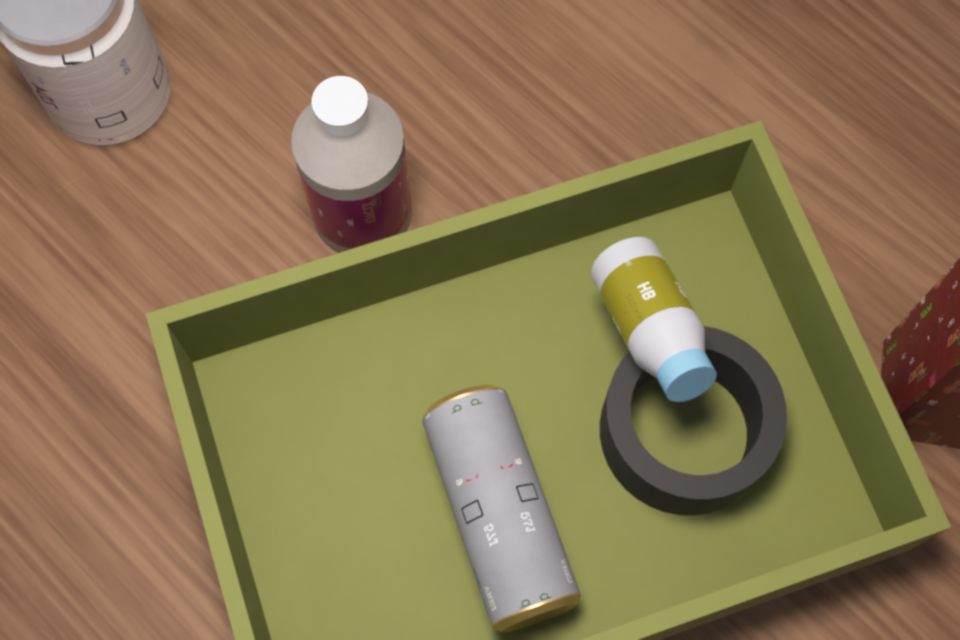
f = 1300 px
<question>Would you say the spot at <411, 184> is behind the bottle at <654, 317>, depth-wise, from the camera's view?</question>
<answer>Yes.</answer>
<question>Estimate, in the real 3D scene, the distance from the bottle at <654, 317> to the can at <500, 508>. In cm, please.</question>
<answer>Approximately 13.6 cm.</answer>
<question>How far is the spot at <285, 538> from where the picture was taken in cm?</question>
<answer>Approximately 77.0 cm.</answer>
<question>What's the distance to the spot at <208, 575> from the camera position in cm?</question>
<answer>Approximately 76.6 cm.</answer>
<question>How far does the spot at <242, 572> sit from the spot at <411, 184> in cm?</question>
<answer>Approximately 27.7 cm.</answer>
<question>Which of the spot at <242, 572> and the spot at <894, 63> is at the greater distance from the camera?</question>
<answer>The spot at <894, 63>.</answer>
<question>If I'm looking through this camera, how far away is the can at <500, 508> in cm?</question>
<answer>Approximately 72.3 cm.</answer>
